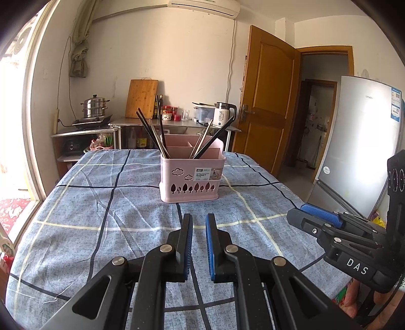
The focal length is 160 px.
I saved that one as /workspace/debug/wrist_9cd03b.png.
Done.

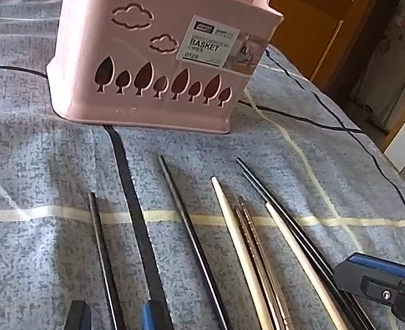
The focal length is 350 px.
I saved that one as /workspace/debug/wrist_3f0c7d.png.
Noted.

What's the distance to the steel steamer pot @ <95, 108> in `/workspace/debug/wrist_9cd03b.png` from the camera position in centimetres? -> 109.2
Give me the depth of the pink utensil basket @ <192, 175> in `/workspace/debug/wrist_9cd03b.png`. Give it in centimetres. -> 35.0
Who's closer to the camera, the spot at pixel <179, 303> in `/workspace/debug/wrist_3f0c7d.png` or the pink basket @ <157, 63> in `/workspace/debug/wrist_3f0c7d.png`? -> spot at pixel <179, 303> in `/workspace/debug/wrist_3f0c7d.png`
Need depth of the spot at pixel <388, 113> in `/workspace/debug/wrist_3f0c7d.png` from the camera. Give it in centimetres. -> 368.7
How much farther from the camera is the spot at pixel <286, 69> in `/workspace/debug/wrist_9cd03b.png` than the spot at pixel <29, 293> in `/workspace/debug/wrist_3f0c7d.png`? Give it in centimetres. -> 116.0
